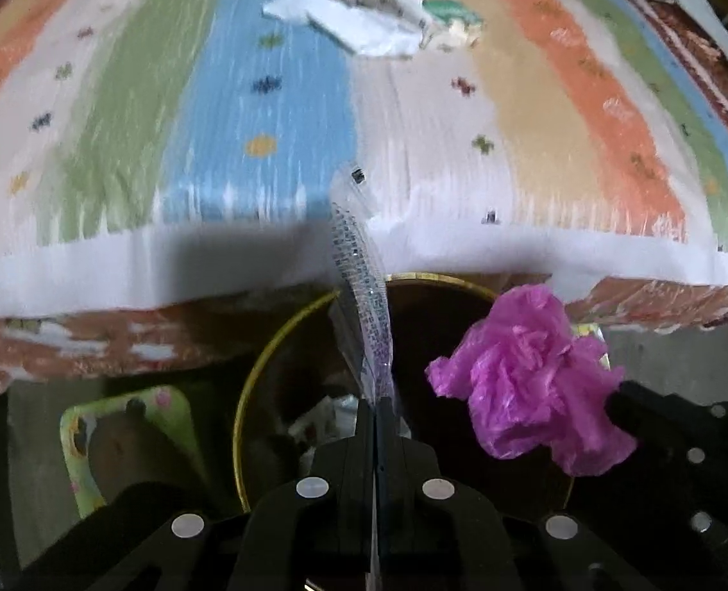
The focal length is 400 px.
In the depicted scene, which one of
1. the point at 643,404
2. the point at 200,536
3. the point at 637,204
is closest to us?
the point at 200,536

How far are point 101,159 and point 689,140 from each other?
1.965 feet

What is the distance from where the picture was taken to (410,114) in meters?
0.246

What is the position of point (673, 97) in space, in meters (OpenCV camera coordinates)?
(0.427, -0.286, 0.370)

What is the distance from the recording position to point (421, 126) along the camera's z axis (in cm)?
24.3

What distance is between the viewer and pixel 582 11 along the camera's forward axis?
0.407 m

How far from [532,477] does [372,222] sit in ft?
0.785

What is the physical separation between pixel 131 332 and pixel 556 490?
1.208 ft

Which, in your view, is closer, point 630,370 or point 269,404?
point 269,404

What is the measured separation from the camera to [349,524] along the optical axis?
2.80 inches

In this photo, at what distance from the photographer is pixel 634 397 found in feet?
0.421

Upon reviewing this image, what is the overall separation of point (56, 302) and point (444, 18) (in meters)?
0.367

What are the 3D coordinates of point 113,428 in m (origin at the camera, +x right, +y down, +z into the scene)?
(-0.317, 0.162, 0.404)

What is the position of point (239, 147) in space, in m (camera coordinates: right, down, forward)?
(-0.076, -0.091, 0.221)

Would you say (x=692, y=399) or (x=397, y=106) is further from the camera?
(x=692, y=399)

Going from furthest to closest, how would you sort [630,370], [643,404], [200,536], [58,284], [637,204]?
1. [630,370]
2. [637,204]
3. [58,284]
4. [643,404]
5. [200,536]

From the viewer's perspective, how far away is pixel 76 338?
0.291 m

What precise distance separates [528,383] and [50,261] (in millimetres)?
286

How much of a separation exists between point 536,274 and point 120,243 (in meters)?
0.289

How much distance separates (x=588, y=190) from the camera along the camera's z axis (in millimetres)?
260

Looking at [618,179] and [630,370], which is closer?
[618,179]

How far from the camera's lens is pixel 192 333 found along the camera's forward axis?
312 millimetres

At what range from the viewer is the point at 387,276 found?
10.22 inches
